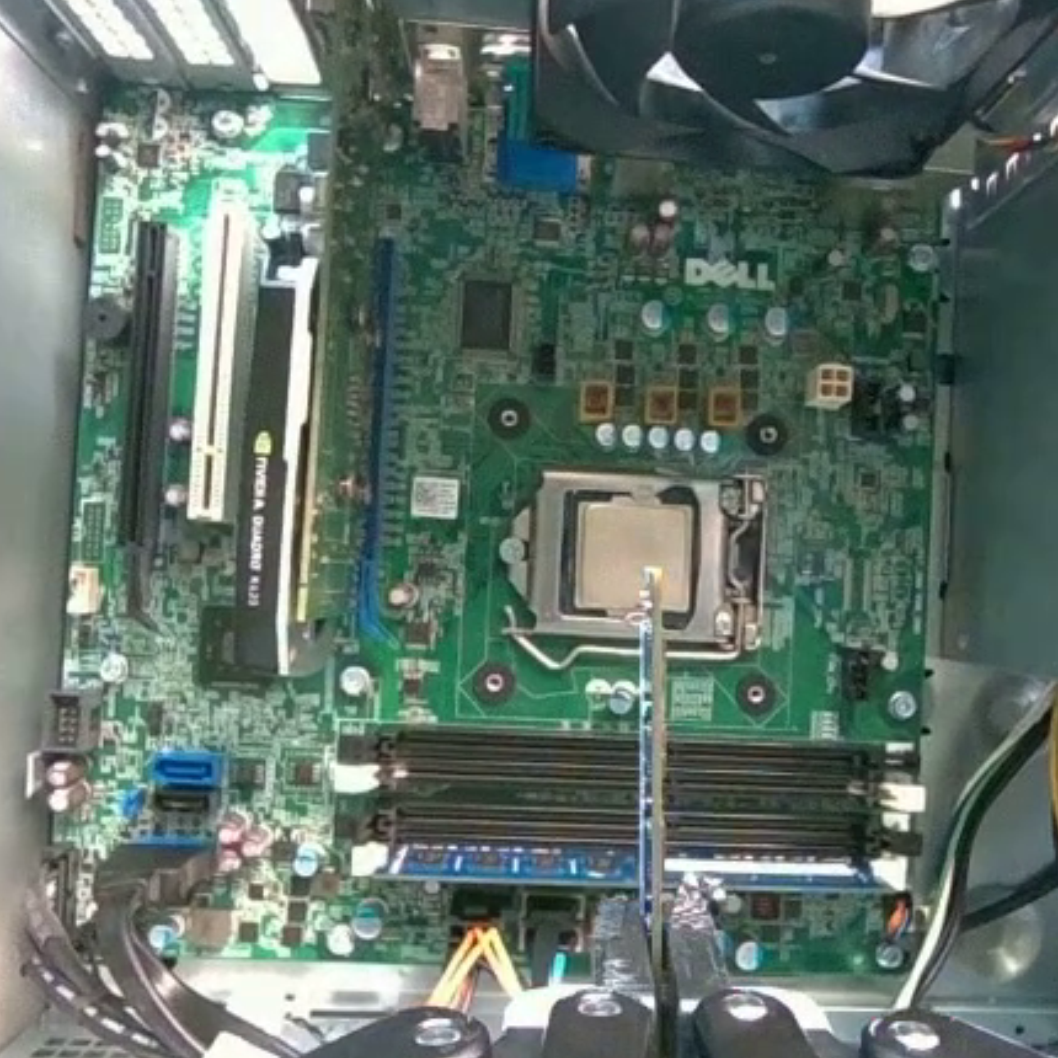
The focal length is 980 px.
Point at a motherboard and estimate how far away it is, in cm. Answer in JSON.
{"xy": [439, 372], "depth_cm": 27.8}
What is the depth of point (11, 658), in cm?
24.8
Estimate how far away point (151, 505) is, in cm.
26.1
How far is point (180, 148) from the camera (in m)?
0.274
